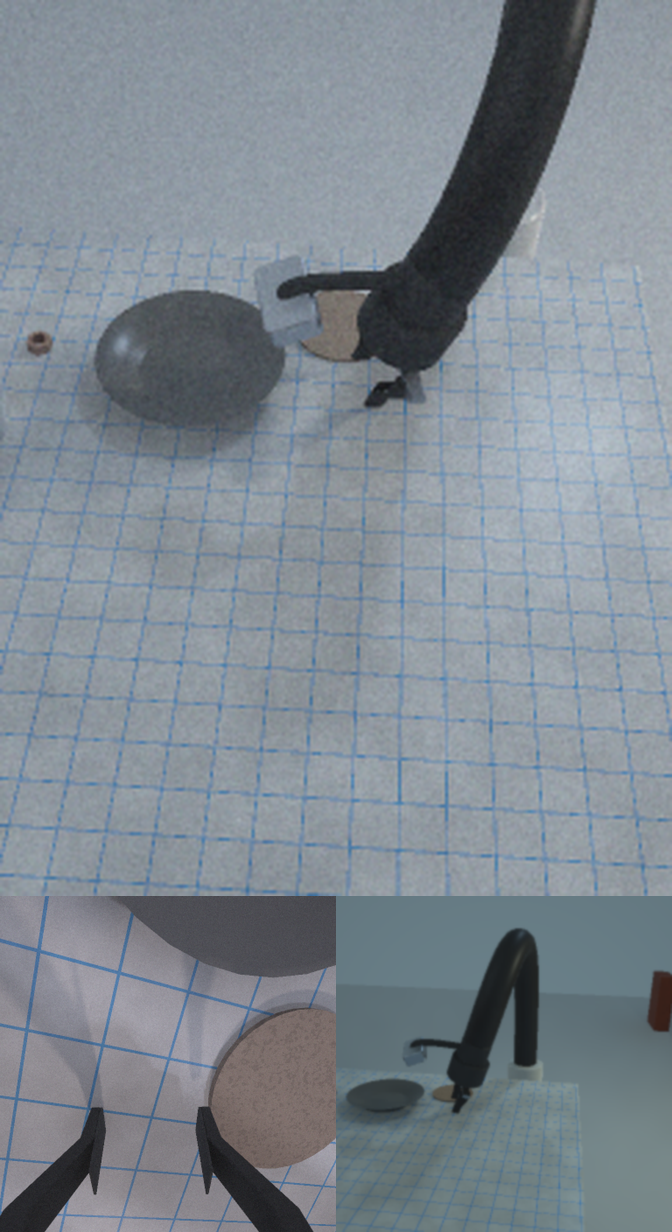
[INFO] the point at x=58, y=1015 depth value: 116 millimeters
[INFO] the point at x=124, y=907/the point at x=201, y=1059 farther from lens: The point at x=201, y=1059
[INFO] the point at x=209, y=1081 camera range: 145 millimeters
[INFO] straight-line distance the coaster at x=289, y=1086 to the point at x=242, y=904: 89 millimeters
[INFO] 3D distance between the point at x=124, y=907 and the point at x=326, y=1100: 139 millimeters
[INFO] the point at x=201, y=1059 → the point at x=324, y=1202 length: 139 millimeters
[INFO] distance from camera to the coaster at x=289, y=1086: 154 millimeters
